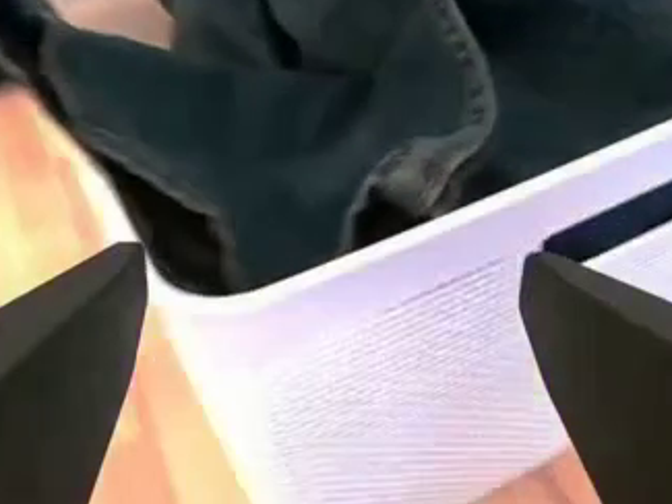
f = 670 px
Input: wrist camera vertical offset from the gripper's centerline to the white bin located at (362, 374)
Answer in a sentence.
Output: Viewed through the wrist-mounted camera, the white bin is displaced vertically from the gripper's boresight by 2.6 inches down.
Input: hmm, the white bin... left of my hand or right? Answer in a sentence.
Output: To bring the tool in line with the white bin, nudge it right.
Input: Along the approach direction, how far is the white bin past the fingertips? Answer in a sentence.
Output: The remaining forward travel before the fingers are even with the white bin is 2.7 inches.
